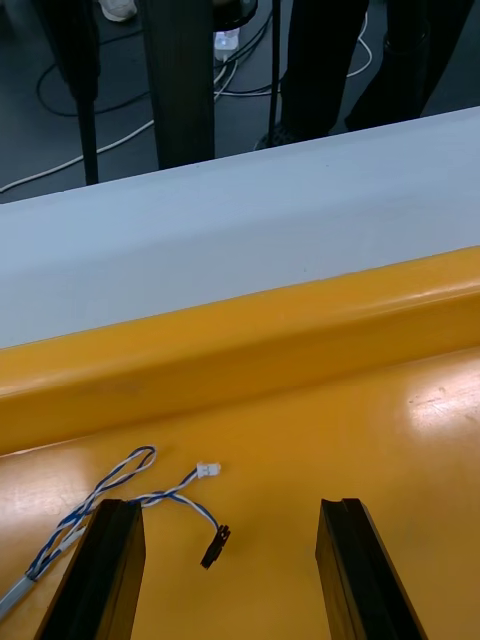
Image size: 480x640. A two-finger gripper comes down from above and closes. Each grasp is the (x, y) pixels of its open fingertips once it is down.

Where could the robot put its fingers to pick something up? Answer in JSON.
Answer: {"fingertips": [[189, 519], [248, 565]]}

